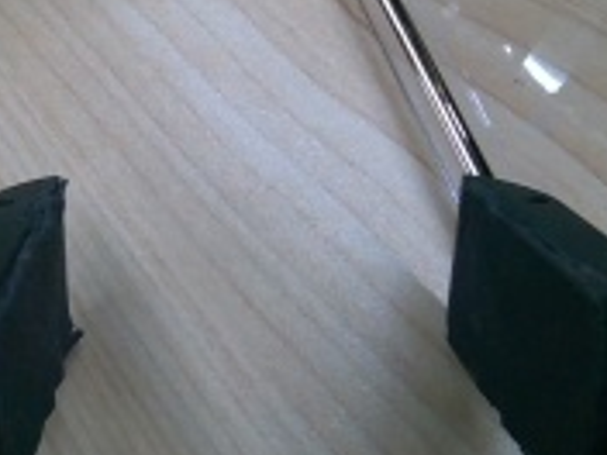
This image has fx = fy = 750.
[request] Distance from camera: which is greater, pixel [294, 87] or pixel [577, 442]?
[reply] pixel [294, 87]
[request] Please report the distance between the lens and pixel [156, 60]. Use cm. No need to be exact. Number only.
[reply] 13
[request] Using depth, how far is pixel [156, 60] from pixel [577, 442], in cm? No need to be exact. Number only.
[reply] 9
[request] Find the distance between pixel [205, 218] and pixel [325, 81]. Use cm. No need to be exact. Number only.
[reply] 3
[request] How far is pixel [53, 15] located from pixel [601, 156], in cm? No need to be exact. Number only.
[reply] 10
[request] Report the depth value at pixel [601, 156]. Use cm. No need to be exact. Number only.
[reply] 13
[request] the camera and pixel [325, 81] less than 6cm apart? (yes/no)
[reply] No.
